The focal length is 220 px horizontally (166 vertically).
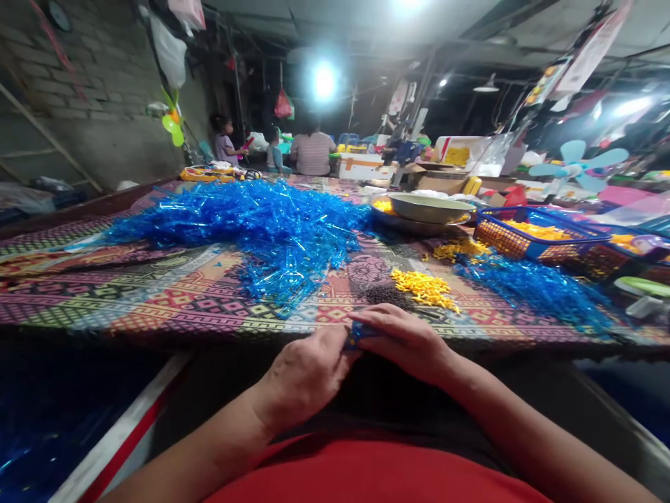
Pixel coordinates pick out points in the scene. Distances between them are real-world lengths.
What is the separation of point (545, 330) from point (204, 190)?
2.897ft

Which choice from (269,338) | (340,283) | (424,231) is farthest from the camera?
(424,231)

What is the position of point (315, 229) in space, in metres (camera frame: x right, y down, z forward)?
(-0.059, -0.084, 0.633)

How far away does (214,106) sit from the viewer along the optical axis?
4361 mm

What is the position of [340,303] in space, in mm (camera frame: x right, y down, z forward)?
(10, 133, 428)

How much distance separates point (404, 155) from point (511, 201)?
21.82 inches

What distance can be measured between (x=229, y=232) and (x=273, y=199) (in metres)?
0.177

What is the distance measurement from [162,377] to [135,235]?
423mm

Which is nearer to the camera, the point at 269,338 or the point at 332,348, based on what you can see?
the point at 332,348

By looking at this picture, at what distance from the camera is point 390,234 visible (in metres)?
0.721

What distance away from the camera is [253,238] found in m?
0.594

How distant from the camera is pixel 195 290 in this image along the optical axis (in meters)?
0.416

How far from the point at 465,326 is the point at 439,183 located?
1.133 m

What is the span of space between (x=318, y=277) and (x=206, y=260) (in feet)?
0.891

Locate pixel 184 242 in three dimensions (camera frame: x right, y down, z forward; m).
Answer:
(-0.394, -0.031, 0.559)

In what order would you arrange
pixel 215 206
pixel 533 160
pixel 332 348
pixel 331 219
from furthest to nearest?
pixel 533 160
pixel 331 219
pixel 215 206
pixel 332 348

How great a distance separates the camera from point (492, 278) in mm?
543

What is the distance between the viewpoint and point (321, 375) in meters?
0.202

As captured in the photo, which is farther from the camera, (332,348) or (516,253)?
(516,253)

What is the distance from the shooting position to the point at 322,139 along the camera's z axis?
6.757ft

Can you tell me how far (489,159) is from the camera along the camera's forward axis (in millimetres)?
1353

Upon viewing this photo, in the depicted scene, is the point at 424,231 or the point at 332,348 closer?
the point at 332,348

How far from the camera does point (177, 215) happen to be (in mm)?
571
